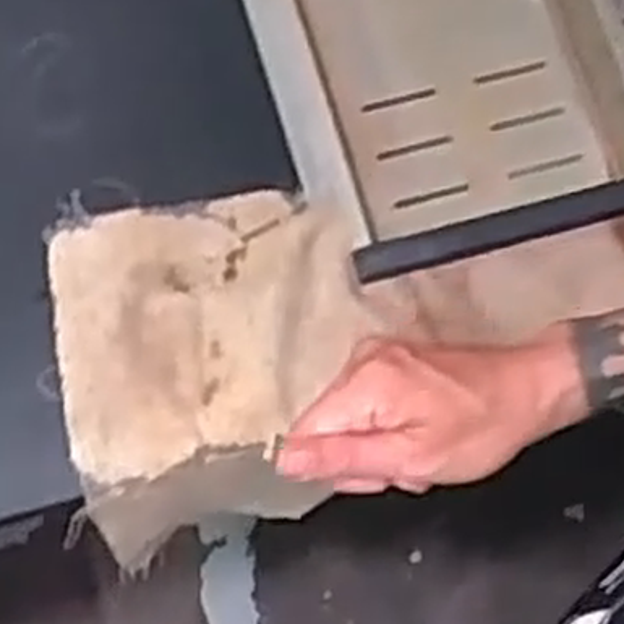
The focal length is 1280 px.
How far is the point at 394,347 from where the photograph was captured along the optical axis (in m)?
0.580

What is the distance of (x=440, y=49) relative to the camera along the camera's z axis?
83.0 centimetres

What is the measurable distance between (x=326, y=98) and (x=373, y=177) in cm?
5.6

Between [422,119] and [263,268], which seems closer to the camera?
[263,268]

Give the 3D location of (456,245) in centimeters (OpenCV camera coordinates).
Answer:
(8.1, -3.7, 72.4)

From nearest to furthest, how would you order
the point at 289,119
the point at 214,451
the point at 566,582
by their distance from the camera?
1. the point at 214,451
2. the point at 289,119
3. the point at 566,582

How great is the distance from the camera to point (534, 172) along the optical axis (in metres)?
0.802

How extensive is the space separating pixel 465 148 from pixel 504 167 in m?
0.027

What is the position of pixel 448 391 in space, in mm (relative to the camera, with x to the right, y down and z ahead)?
(61, 35, 572)

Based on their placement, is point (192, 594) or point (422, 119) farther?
point (192, 594)

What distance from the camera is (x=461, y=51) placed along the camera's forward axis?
2.724 ft

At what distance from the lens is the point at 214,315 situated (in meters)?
0.721

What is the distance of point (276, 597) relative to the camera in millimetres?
1554

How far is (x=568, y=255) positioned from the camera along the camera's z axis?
0.729 m

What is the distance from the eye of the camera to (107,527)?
0.749m

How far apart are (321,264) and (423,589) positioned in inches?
35.97

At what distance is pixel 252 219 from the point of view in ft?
2.431

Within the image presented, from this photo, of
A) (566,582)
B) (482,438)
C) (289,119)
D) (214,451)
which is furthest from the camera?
(566,582)

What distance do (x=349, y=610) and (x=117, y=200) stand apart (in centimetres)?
91.8

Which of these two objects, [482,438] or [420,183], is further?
[420,183]

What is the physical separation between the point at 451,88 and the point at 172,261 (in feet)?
0.721

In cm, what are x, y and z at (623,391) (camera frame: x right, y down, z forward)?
(14.2, 3.6, 57.4)
